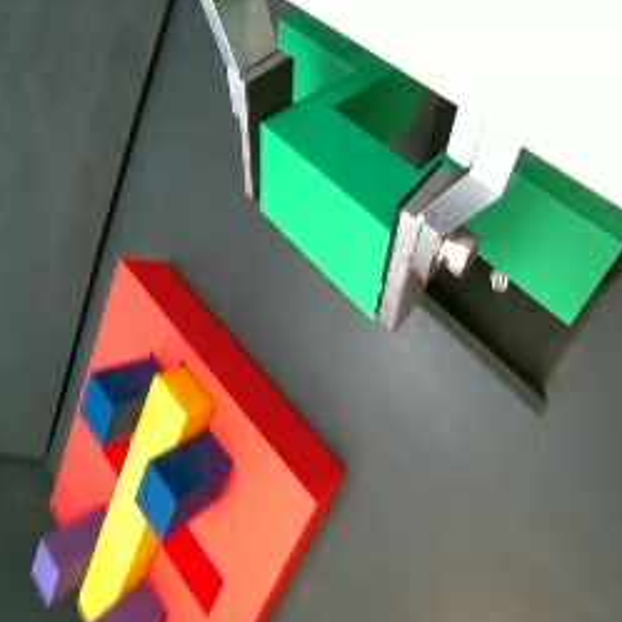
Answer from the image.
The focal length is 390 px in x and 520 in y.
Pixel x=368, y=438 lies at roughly 29.8 centimetres from the camera.
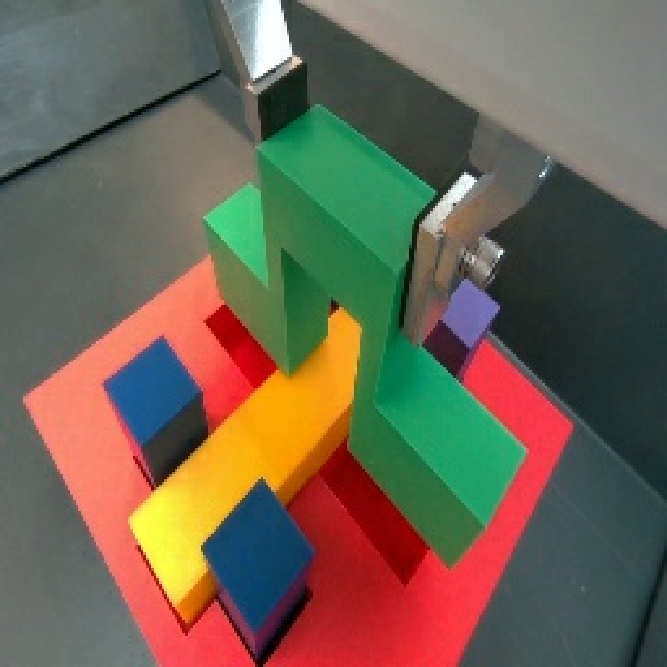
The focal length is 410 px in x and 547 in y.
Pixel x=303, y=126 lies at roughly 14.0 centimetres from the camera.
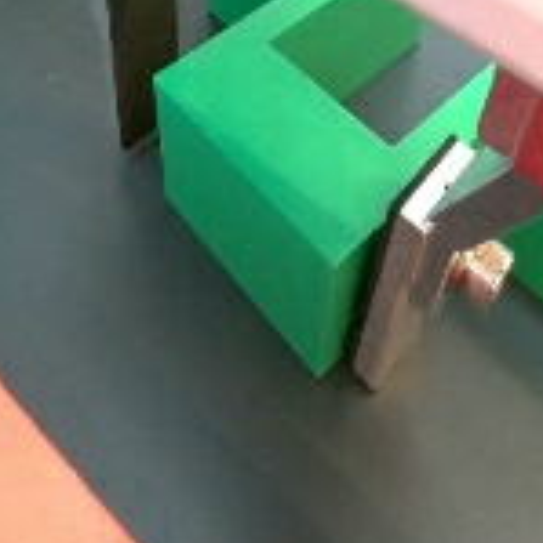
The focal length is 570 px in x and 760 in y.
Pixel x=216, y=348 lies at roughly 13.6 centimetres from the camera.
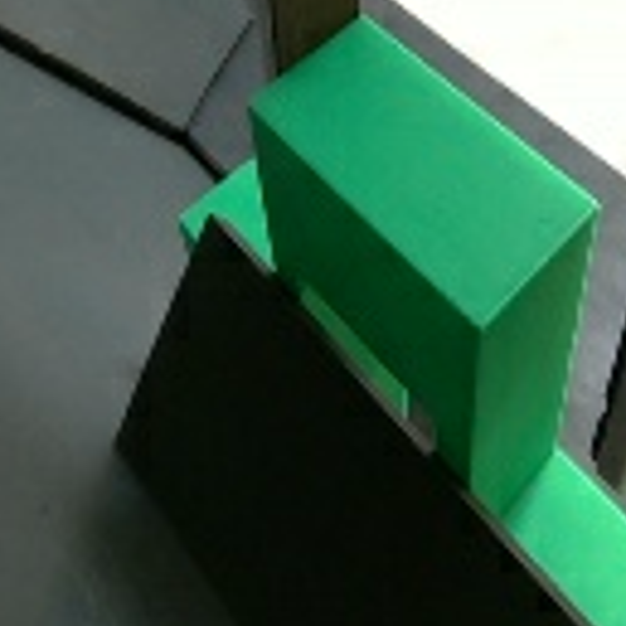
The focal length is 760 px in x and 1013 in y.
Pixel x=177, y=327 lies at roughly 18.2 centimetres from the camera.
